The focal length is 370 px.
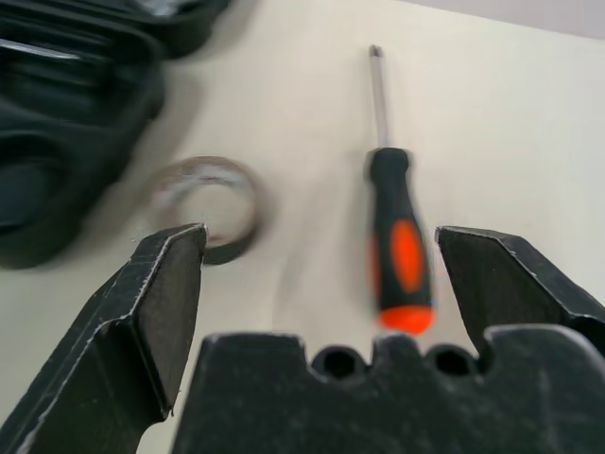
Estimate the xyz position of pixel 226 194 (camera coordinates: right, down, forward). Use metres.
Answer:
(-0.034, -0.015, 0.179)

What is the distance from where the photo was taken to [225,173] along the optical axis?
0.184 m

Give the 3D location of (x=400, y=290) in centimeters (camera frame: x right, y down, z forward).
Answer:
(4.3, 2.7, 15.5)

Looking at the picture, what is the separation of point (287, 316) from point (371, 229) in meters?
0.056

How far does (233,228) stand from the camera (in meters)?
0.171

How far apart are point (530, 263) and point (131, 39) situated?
0.725ft

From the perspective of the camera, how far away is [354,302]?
0.539ft

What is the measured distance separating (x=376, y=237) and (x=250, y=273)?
59mm

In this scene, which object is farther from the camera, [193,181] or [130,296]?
[193,181]

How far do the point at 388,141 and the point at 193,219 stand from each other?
0.114m

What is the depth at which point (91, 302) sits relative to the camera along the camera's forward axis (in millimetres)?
64

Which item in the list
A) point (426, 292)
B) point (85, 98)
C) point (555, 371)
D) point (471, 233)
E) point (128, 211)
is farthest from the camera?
point (85, 98)

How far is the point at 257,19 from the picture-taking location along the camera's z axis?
0.240 metres

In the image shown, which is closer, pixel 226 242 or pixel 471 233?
pixel 471 233

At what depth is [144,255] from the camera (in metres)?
0.071

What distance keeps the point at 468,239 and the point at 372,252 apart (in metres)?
0.083

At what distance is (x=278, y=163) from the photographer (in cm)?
19.9

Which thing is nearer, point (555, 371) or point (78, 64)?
point (555, 371)

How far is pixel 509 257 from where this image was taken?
7.1 cm

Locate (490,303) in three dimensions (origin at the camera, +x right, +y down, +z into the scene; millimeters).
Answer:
(41, 17, 79)

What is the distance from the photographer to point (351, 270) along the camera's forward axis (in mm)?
172

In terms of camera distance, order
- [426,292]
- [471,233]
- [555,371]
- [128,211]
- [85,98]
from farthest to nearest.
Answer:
[85,98], [128,211], [426,292], [471,233], [555,371]

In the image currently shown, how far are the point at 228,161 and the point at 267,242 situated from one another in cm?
4.6
